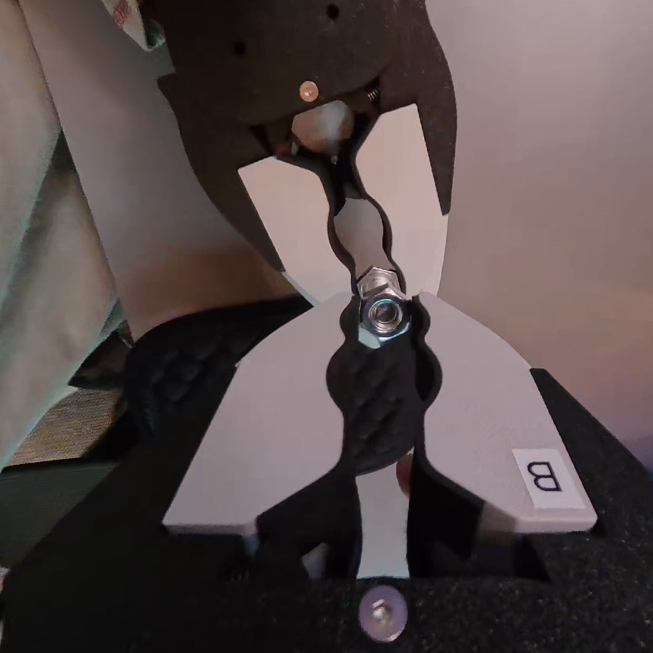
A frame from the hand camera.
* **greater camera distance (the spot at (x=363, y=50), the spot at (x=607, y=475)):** spot at (x=363, y=50)
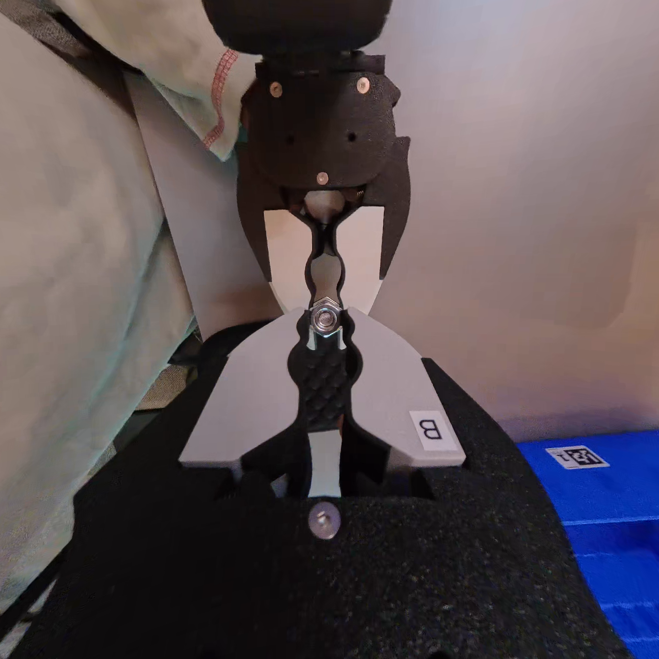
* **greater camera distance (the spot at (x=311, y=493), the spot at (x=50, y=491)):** spot at (x=311, y=493)
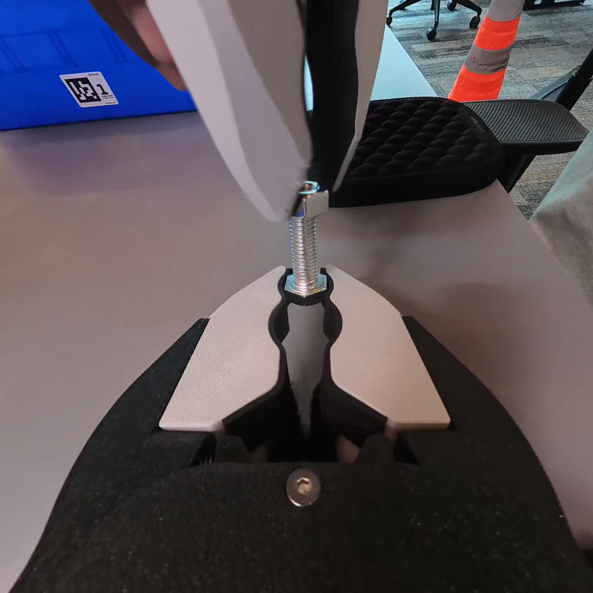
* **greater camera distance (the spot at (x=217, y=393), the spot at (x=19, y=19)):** spot at (x=19, y=19)
